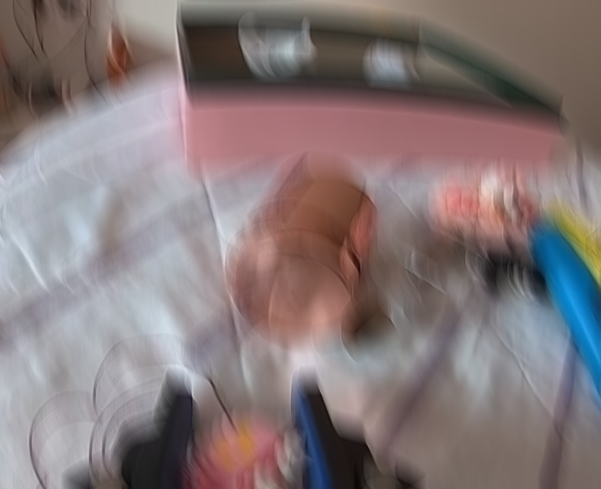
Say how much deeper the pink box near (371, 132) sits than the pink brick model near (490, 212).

8.1 cm

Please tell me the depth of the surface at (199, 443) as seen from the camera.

11.0 cm

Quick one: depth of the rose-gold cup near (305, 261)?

13.3 cm

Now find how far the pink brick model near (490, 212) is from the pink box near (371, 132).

10.3 cm

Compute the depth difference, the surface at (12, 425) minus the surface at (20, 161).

-12.9 cm

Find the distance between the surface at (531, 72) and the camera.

156.1 cm

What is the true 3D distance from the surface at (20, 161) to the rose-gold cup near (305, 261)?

21.3 cm

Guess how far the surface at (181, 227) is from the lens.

19.0 cm

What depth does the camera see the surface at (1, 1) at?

89.8 cm

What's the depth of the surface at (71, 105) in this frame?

101.3 cm

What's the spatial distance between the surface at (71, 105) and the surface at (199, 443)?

116.6 cm

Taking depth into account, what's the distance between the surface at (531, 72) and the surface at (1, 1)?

197.4 cm

